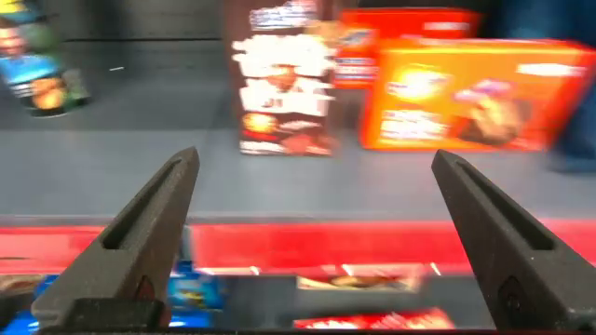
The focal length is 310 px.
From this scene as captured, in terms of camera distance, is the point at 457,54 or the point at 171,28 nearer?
the point at 457,54

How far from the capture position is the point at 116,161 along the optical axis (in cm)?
30.3

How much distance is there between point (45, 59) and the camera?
34.5 centimetres

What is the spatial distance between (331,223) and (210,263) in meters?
0.106

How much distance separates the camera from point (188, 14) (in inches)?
17.47

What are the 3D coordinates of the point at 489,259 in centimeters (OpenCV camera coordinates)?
(5.5, 2.7, 8.7)

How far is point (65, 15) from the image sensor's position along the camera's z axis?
43.6cm

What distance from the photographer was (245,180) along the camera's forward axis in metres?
0.279

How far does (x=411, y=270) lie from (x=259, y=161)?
169 mm

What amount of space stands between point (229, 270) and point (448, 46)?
27.1cm

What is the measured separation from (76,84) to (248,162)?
26.5cm

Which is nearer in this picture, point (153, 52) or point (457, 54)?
point (457, 54)

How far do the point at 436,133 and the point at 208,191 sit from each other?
0.232m

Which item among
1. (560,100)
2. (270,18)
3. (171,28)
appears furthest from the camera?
(171,28)

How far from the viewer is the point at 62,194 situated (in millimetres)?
267

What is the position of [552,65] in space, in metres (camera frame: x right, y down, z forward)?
(0.232, -0.092, 0.274)

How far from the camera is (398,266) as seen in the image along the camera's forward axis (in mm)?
258

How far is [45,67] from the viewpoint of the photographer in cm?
34.7

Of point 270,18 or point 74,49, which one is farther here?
point 74,49

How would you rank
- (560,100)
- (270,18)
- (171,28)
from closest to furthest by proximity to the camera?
(270,18)
(560,100)
(171,28)

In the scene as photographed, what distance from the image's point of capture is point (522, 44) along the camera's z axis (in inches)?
10.91

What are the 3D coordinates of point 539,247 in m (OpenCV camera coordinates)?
(0.063, 0.021, 0.078)

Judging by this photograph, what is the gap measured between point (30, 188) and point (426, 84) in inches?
14.65
